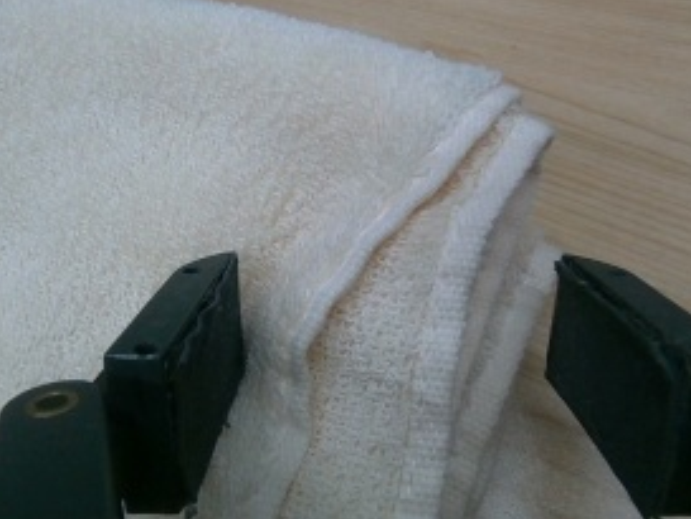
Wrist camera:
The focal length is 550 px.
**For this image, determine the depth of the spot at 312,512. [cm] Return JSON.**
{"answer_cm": 7.9}

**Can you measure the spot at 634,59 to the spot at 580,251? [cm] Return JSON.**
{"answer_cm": 7.1}

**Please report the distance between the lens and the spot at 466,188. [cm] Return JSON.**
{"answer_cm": 9.0}

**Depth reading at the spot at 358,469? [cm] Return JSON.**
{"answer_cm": 8.0}

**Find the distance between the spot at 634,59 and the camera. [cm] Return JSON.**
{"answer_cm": 16.3}

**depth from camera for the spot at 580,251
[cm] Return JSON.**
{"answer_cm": 13.4}

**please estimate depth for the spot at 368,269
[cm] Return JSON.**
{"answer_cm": 8.8}

